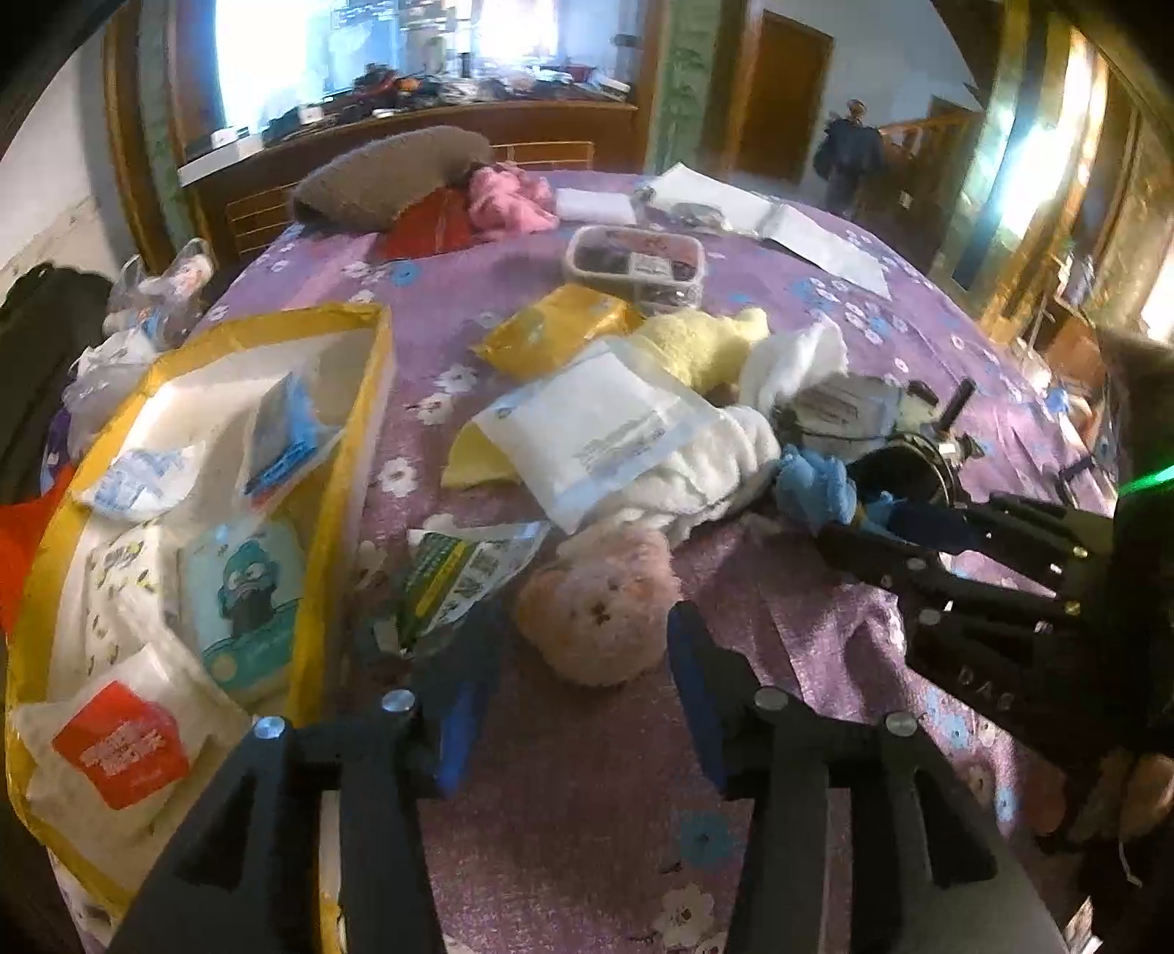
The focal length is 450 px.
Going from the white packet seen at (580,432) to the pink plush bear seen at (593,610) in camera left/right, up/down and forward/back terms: 0.4cm to the right, 6.1cm down and 3.8cm back.
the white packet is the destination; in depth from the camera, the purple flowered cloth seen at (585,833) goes farther
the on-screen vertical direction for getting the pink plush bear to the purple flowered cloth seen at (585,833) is down
